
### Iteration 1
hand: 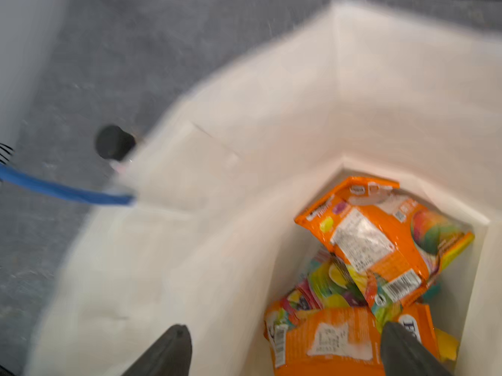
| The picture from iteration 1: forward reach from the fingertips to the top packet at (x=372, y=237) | 6 inches |

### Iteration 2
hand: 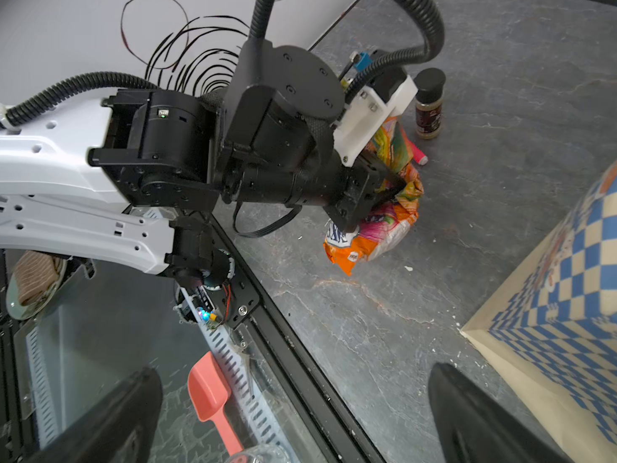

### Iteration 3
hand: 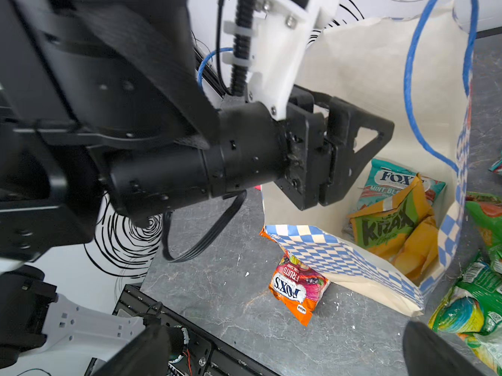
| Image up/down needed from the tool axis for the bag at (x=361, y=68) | up |
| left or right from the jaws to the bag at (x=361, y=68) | right |
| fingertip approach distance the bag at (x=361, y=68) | 13 inches |

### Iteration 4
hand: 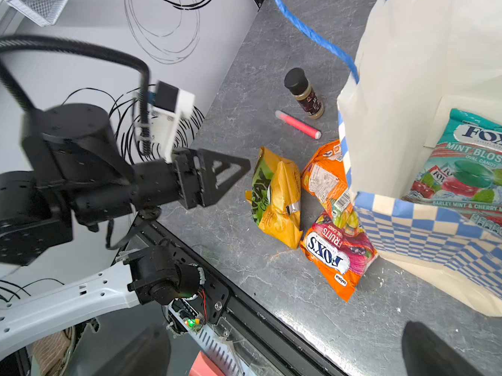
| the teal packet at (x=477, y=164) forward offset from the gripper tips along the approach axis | 10 inches |
